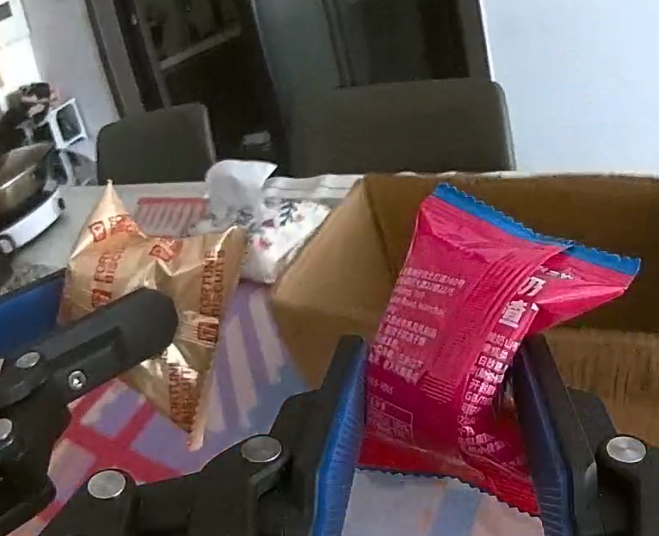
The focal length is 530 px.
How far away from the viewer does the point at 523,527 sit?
0.285 m

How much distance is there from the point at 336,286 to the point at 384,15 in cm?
134.4

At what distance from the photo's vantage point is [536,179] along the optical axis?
1.079ft

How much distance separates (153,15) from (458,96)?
247.8 centimetres

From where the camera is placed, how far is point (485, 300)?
10.4 cm

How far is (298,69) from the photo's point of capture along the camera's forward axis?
5.639 ft

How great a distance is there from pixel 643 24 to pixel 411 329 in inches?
53.09

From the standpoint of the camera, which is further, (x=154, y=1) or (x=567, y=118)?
(x=154, y=1)

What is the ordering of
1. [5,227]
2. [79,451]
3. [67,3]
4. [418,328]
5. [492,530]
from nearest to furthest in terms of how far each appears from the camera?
[418,328] < [492,530] < [79,451] < [5,227] < [67,3]

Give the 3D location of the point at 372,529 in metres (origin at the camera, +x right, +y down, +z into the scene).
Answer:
(0.021, 0.173, 0.321)

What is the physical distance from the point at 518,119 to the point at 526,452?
4.689 ft

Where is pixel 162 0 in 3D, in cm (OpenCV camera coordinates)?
(-102.8, -146.6, 266.2)

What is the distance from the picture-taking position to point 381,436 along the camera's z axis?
0.376ft

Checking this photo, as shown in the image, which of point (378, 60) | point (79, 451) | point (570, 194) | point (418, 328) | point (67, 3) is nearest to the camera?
point (418, 328)

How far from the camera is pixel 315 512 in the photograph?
7.2 cm

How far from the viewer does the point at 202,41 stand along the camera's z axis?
2.645 m

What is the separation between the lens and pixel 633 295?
338 millimetres

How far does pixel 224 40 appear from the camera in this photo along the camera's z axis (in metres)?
2.560

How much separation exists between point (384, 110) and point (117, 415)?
1.878 feet

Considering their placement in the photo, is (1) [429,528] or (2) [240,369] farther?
(2) [240,369]

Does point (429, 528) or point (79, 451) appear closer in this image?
point (429, 528)

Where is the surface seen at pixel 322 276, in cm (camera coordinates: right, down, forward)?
(-0.5, 0.6, 35.4)
